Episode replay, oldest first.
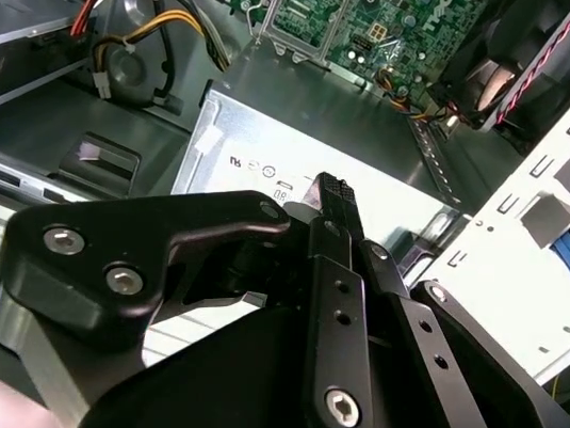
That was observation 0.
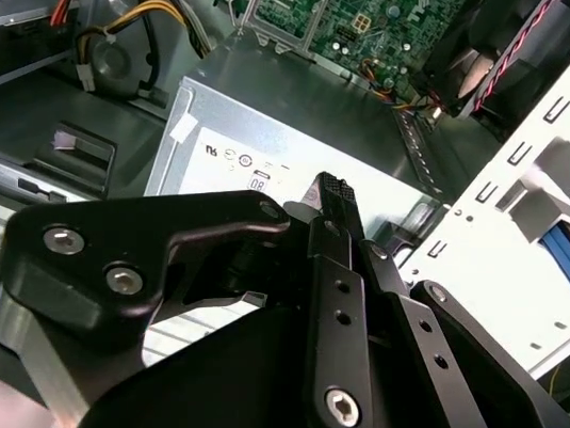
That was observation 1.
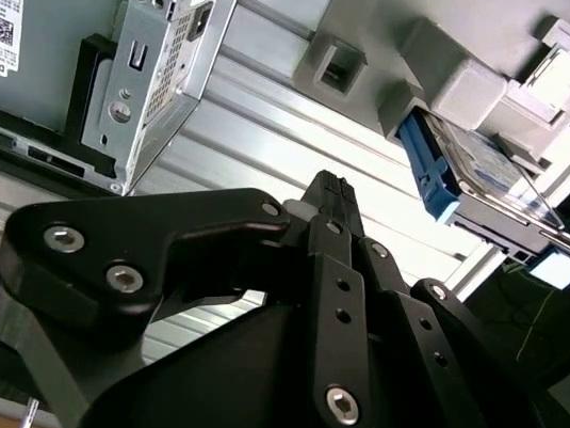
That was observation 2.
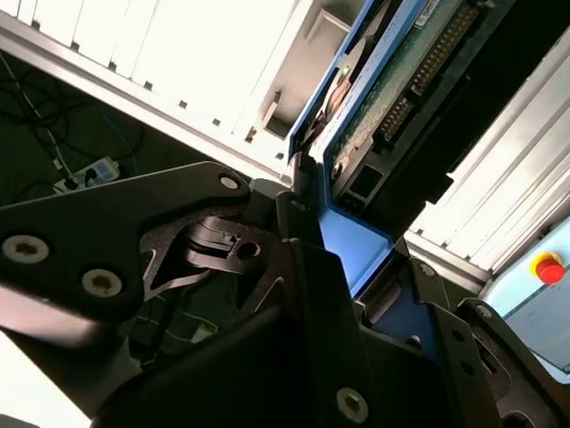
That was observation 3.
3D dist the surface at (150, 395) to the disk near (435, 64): 105 mm.
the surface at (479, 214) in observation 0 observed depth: 197 mm.
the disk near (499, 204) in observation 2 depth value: 220 mm.
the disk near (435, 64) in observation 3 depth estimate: 114 mm.
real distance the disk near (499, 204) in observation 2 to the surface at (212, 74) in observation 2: 240 mm.
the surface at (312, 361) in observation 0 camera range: 68 mm.
